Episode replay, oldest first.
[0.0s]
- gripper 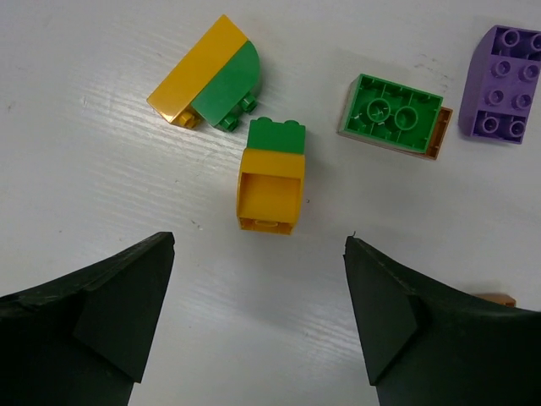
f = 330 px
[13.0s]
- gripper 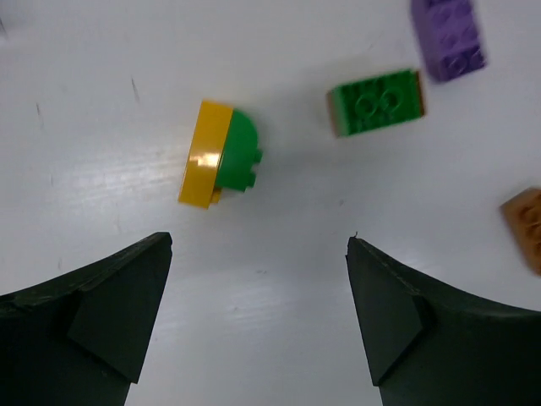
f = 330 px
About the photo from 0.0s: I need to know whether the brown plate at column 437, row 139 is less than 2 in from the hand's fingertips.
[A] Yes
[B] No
B
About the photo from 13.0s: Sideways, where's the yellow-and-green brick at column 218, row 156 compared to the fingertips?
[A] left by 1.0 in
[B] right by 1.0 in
A
